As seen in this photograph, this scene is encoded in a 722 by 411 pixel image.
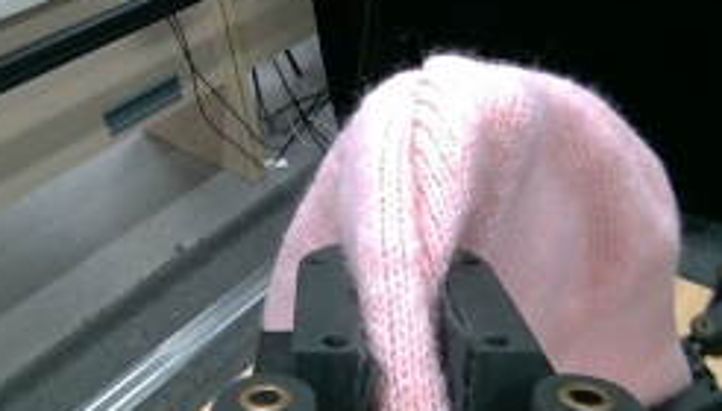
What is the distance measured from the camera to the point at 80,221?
68.63 inches

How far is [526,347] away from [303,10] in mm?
1805

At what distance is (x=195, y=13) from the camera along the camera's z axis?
4.957 ft

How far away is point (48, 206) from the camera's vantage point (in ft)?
5.95

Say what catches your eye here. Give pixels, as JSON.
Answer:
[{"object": "pink knit", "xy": [494, 204]}]

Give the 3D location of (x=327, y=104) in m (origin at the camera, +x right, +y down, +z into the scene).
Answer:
(-0.116, -0.332, 2.150)

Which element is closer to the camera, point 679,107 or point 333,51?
point 679,107

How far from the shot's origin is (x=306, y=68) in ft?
7.72

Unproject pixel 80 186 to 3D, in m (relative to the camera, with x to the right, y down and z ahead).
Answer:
(-0.846, -0.058, 1.883)

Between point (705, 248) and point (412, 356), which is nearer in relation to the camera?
point (412, 356)

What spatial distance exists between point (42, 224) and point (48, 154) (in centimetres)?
50.2

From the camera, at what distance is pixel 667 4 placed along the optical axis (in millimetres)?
1228

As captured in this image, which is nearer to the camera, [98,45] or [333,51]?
[98,45]

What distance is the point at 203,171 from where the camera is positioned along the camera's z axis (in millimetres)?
1901

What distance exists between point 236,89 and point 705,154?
1.10m

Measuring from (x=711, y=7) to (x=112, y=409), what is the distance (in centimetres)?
135.6

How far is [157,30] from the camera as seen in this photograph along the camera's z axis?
1.44 m

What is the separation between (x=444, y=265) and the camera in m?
0.10
